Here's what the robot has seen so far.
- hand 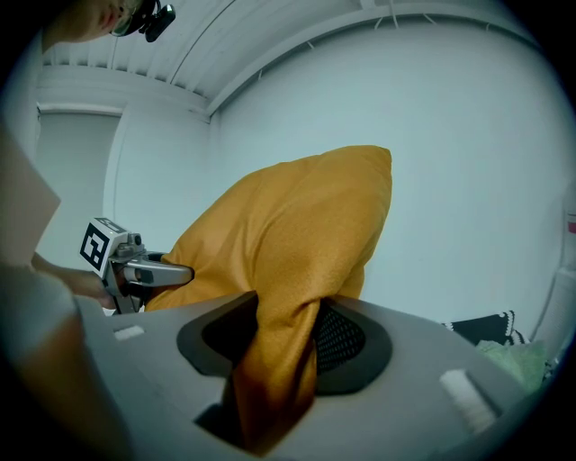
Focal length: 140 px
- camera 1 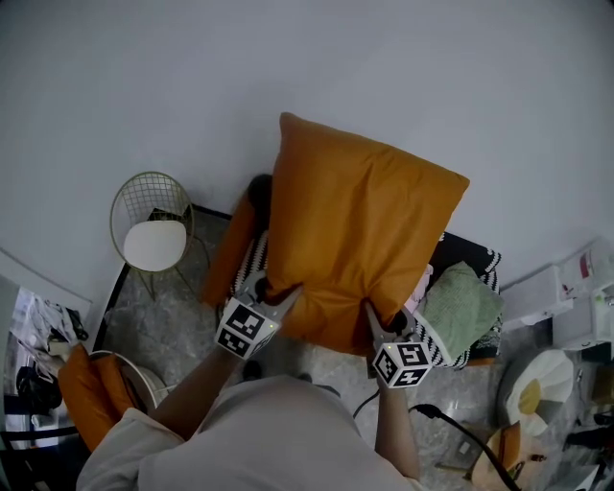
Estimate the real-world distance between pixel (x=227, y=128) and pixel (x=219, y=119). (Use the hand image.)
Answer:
Looks like 0.286 m.
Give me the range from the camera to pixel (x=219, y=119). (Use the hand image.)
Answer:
The camera is 1.231 m from pixel (x=219, y=119).
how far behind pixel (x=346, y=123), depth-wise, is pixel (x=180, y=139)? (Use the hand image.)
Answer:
About 0.389 m.
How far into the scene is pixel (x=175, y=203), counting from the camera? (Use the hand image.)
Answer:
Somewhere near 0.998 m.
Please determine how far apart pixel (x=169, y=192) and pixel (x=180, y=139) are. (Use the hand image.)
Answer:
My estimate is 0.568 m.
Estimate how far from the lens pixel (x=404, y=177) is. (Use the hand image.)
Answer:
Looks like 0.492 m.
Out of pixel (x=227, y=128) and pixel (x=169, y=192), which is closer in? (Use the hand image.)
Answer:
Pretty sure it's pixel (x=169, y=192).
